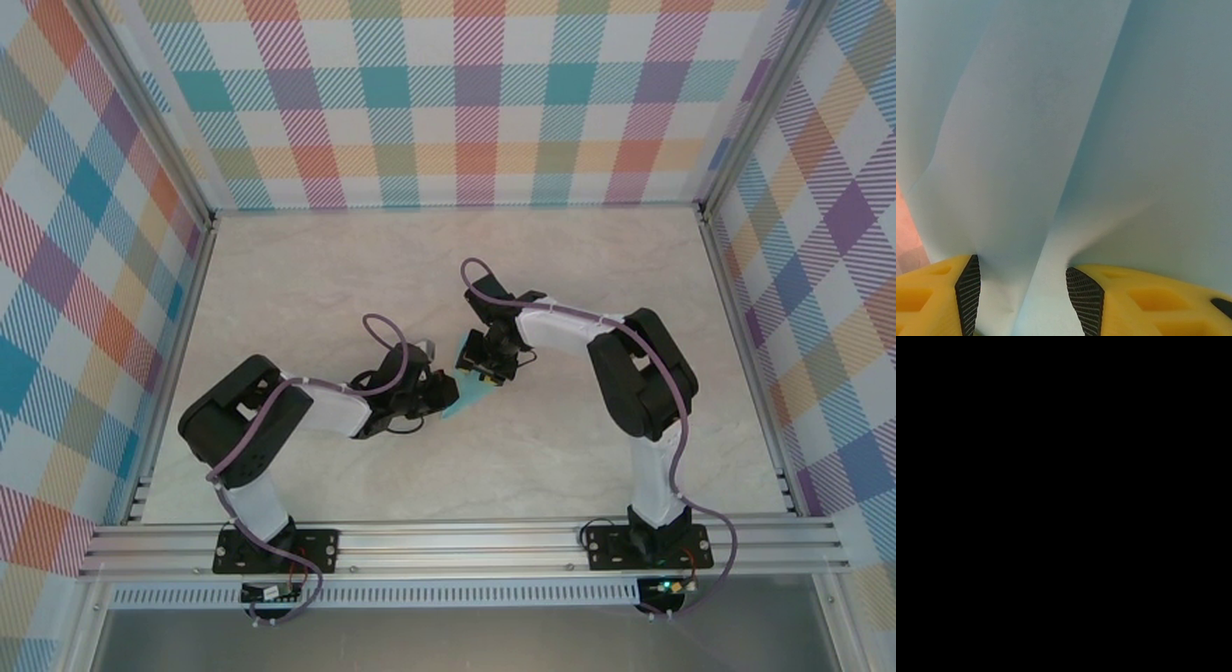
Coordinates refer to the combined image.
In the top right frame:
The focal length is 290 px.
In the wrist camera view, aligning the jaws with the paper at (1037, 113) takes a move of 1 millimeter to the right and 53 millimeters up.
